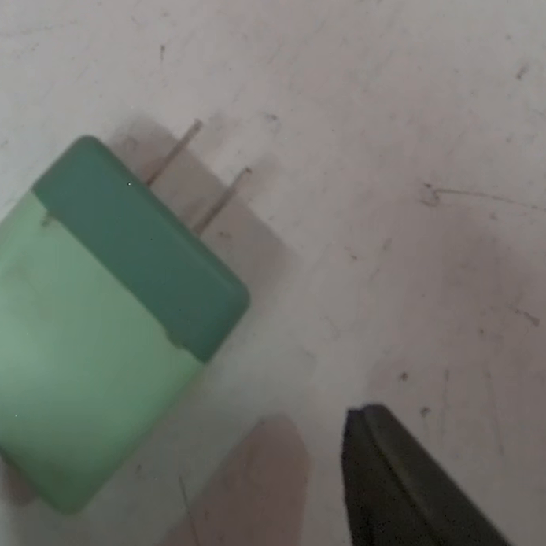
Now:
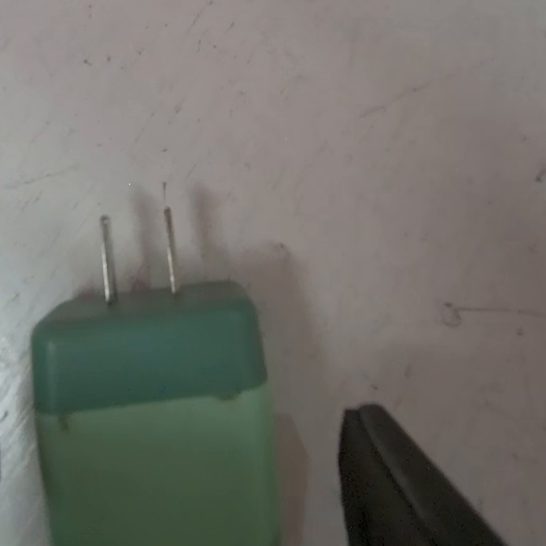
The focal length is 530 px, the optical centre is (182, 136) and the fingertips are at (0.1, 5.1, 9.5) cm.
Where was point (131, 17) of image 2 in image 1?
out of view
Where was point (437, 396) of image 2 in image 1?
[412, 269]
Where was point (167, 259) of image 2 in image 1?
[165, 138]
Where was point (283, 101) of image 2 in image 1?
out of view
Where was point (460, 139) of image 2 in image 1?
[450, 32]
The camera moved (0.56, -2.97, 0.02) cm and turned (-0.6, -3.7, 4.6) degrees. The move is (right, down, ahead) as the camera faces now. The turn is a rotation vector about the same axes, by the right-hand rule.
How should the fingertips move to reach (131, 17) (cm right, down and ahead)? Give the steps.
Match in image 1: out of view, so can't triangulate
Depth ~ 12.3 cm
Right of the camera ~ -1.2 cm
Down from the camera ~ -2.6 cm
From the fingertips = (right, down, depth) - fingertips = (-1.2, -2.6, 12.3) - (0.1, 5.1, 9.5) = (-1.3, -7.7, 2.8) cm
Between the fingers? no
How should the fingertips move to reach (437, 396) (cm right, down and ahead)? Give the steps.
Match in image 1: (412, 269)
Lens distortion: small
With the camera's turn undone = (412, 269) rotated by (0.6, 3.7, -4.6) degrees = (463, 246)
Shift in y = 246 - 396 = -150 px
Pixels from centre = 246 - 136 = 110 px
Depth = (focal length * move down - pixels from centre * move ahead) / shift = (530 * (-2.97) - 110 * 0.02) / (-150) = (-1574.1 - 2.2) / (-150) = -1576.3 / (-150) = 10.5 cm
Right of the camera ~ 5.1 cm
Down from the camera ~ 4.8 cm
From the fingertips = (right, down, depth) - fingertips = (5.1, 4.8, 10.5) - (0.1, 5.1, 9.5) = (5.0, -0.3, 1.0) cm
Between the fingers? no
